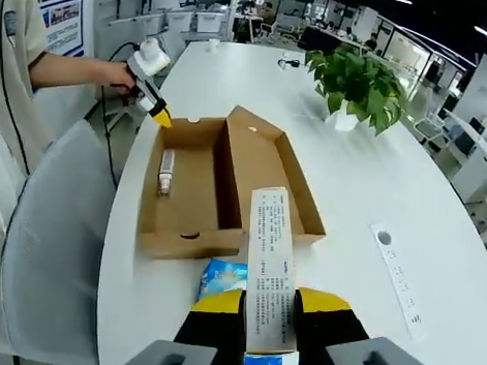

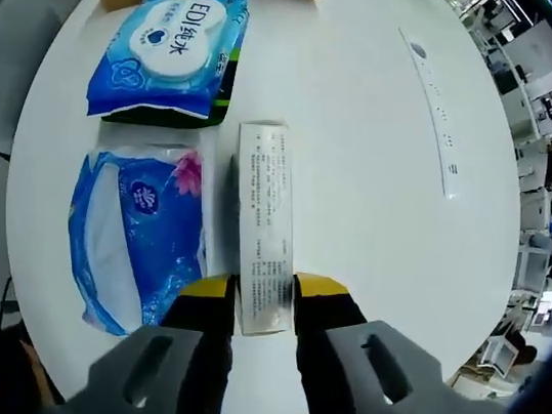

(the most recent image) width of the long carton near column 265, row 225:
3 centimeters.
